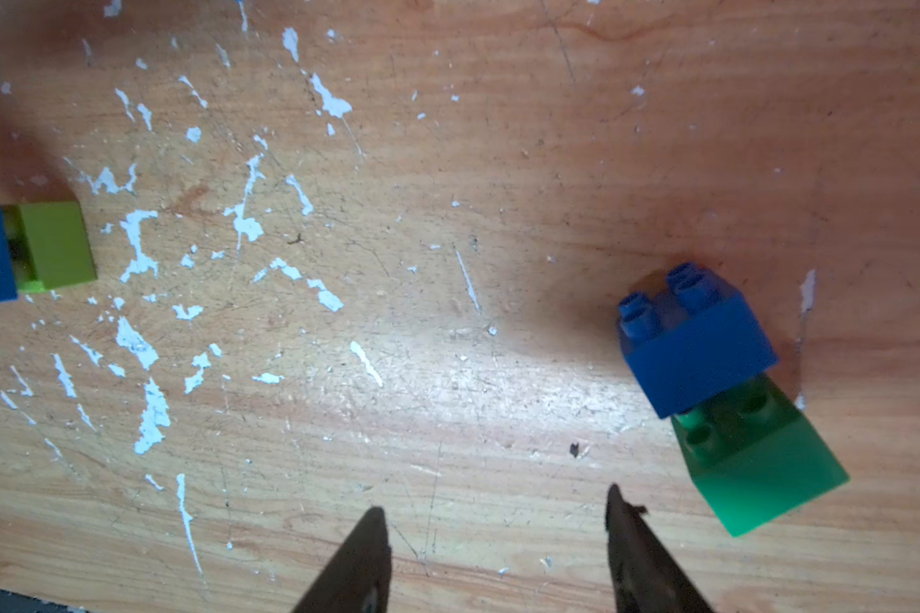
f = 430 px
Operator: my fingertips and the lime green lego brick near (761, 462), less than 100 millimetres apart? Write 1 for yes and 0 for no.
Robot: 1
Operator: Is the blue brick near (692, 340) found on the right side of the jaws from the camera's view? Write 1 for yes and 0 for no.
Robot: 1
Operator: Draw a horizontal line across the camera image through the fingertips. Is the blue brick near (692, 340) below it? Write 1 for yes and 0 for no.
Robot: 0
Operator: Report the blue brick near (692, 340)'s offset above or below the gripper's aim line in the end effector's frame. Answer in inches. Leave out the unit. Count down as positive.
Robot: -1.1
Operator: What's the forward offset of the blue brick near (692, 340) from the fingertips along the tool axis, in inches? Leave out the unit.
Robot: 1.1
